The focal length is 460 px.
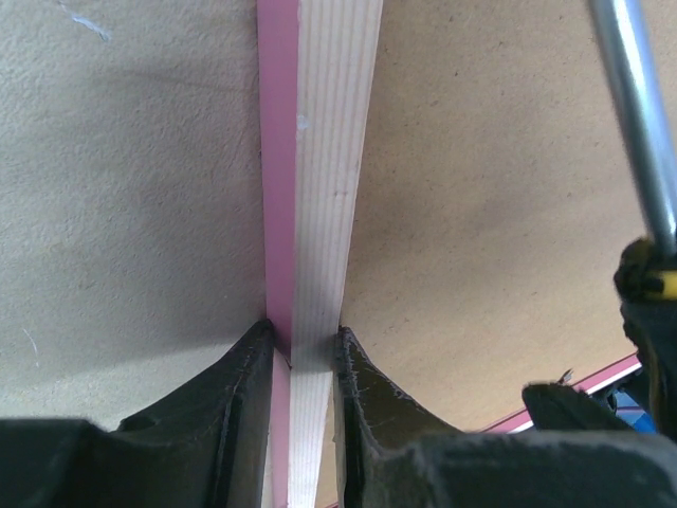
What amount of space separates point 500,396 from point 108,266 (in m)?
0.259

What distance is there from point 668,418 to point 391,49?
0.295 ft

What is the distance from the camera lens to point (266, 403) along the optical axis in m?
0.127

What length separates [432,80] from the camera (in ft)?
0.339

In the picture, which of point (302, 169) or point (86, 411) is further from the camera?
point (86, 411)

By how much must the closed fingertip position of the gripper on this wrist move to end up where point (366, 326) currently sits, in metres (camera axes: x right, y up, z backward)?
(0.021, 0.000, -0.011)

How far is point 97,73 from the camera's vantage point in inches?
3.00

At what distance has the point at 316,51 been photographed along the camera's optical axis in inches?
3.14

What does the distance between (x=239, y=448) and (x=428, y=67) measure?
8.9cm

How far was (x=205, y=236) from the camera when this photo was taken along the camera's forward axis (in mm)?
108

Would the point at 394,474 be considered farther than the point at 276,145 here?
No

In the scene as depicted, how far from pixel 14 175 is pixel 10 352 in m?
0.049

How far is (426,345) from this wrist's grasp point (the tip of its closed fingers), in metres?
0.066

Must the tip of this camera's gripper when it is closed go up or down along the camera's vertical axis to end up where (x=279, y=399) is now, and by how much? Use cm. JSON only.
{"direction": "down", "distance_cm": 2.5}

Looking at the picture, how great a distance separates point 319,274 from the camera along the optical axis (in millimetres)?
118

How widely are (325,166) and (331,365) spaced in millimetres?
75

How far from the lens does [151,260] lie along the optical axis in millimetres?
105

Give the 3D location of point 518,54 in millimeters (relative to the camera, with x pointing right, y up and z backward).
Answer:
(44, 48, -111)

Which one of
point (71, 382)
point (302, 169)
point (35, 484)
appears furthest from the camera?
point (71, 382)

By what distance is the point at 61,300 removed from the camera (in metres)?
0.101

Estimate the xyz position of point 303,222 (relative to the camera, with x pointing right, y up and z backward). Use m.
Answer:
(-0.008, 0.007, -0.104)

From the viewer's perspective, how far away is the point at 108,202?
0.300 ft

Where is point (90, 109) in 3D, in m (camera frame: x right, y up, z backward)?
(-0.044, 0.026, -0.079)

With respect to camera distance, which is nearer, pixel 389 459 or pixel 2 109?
pixel 389 459

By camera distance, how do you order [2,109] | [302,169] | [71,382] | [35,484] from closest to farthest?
[35,484], [2,109], [302,169], [71,382]

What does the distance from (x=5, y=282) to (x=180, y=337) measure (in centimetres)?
4.5

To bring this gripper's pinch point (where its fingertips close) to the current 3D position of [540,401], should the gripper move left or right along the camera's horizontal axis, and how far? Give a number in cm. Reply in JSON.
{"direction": "right", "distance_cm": 5.6}
